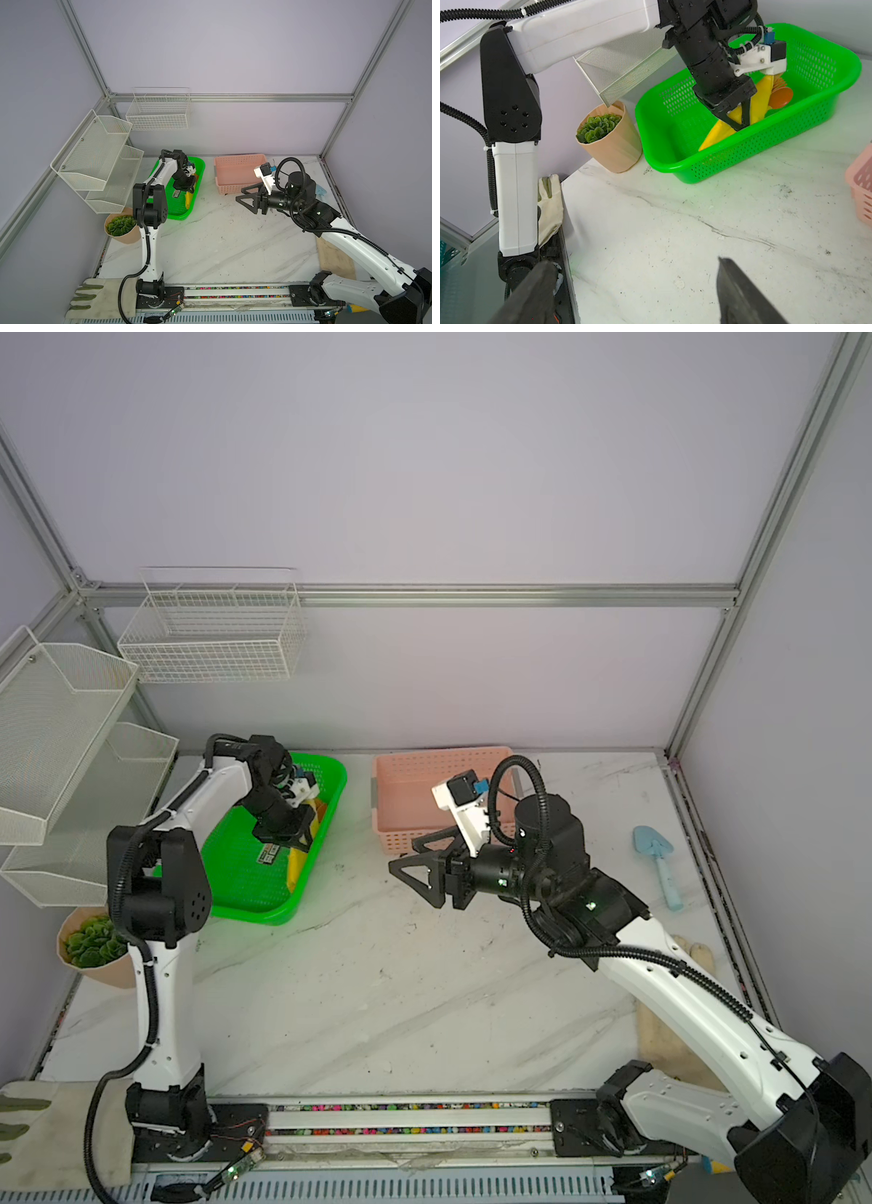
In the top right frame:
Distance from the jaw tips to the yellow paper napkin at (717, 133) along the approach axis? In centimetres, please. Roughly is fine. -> Something like 34 centimetres.
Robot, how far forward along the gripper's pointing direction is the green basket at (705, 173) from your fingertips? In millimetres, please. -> The green basket at (705, 173) is 332 millimetres ahead.
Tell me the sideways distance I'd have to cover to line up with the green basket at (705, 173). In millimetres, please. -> 145 millimetres to the right or so.
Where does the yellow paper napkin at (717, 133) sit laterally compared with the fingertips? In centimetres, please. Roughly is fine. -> Just about 16 centimetres to the right.
